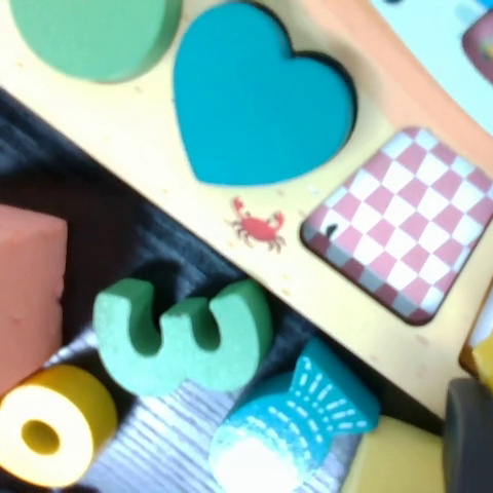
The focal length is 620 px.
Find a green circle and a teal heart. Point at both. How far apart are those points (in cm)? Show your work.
Green circle: pixel (95, 40), depth ≈ 8.9 cm
Teal heart: pixel (265, 112), depth ≈ 8.9 cm
Gap across the image ≈ 2.6 cm
Depth gap = 8.9 - 8.9 = 0.0 cm
Straight-line distance = sqrt(gap across the image^2 + depth gap^2) = sqrt(2.6^2 + 0.0^2) = 2.6 cm
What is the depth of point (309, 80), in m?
0.087
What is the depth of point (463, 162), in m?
0.095
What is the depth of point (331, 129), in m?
0.089
